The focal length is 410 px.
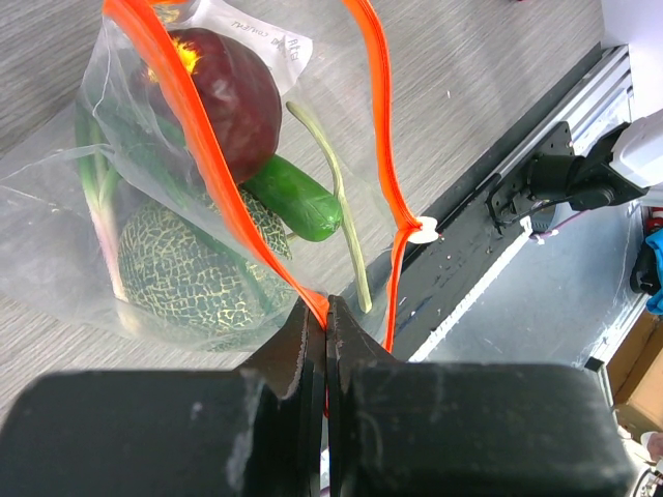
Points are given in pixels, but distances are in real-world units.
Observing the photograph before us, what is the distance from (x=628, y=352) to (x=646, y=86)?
627 millimetres

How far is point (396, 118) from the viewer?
0.435 meters

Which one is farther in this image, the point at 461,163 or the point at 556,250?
the point at 556,250

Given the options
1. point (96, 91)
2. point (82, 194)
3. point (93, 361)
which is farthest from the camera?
point (93, 361)

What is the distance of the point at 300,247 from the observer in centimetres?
40.2

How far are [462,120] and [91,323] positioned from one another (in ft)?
1.452

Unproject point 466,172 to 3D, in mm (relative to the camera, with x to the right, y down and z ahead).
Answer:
(173, -101, 522)

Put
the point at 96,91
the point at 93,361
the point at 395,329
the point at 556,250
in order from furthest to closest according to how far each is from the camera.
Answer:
the point at 556,250
the point at 395,329
the point at 93,361
the point at 96,91

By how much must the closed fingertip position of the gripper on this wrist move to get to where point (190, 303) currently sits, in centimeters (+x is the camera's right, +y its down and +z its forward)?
(-8.5, 1.5, 10.1)

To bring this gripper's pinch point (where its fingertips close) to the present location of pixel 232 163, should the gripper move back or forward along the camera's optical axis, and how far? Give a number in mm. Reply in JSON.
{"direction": "forward", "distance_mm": 55}

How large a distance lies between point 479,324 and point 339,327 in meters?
0.536

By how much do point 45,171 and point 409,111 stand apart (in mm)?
342

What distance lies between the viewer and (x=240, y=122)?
0.195 metres

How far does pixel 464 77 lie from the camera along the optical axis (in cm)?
47.8

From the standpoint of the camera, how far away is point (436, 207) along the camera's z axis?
50.6cm

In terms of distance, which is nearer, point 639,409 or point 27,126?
point 27,126

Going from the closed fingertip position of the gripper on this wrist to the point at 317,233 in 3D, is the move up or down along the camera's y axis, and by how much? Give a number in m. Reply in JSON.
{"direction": "up", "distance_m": 0.029}

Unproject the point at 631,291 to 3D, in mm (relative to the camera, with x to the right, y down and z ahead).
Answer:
(652, 89, 877)

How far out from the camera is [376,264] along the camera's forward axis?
463 millimetres

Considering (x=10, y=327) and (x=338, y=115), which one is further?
(x=338, y=115)

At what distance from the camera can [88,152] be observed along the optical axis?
282 millimetres

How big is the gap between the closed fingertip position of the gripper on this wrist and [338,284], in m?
0.288

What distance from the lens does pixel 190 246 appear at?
0.779 ft

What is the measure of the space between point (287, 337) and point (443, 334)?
0.486 metres

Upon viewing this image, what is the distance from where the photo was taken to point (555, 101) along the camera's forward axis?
0.599 m

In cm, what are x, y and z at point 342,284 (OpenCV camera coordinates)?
(1.1, 3.6, 44.0)

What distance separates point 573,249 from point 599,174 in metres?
0.271
